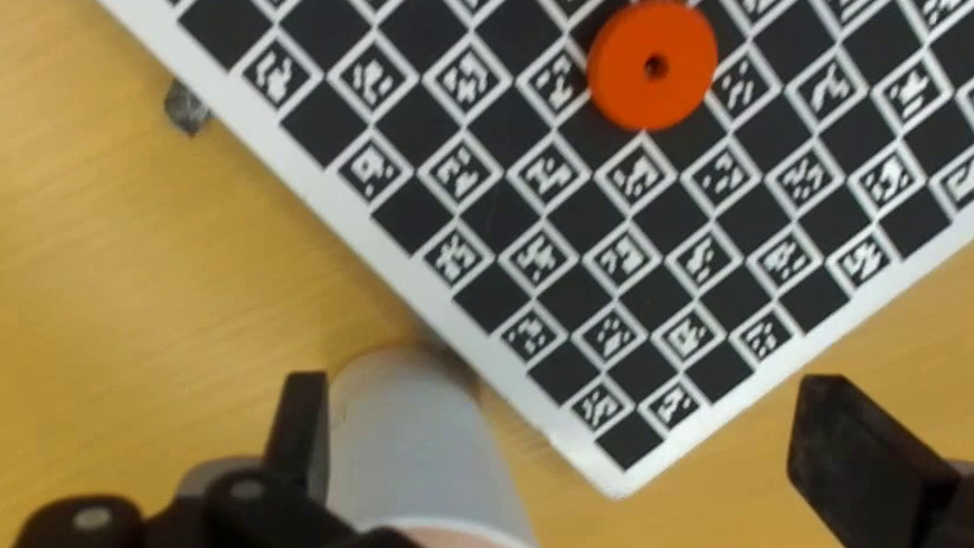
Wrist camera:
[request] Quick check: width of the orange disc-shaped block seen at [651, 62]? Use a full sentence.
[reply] Side to side, the width of the orange disc-shaped block seen at [651, 62] is about 0.037 m.
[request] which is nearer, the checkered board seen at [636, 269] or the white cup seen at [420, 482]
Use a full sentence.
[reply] Of the checkered board seen at [636, 269] and the white cup seen at [420, 482], nearest the camera position is the white cup.
